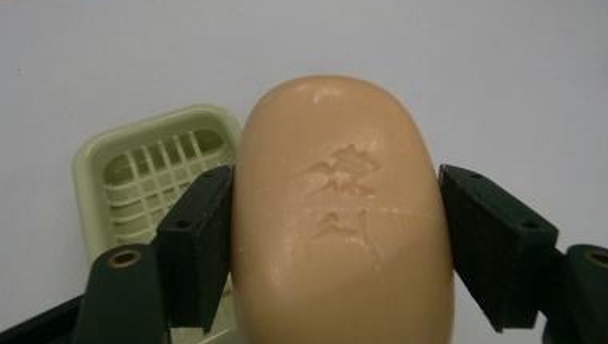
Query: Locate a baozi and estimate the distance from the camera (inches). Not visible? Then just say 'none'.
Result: none
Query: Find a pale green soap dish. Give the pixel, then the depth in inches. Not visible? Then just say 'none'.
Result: <149, 178>, 7.4 inches
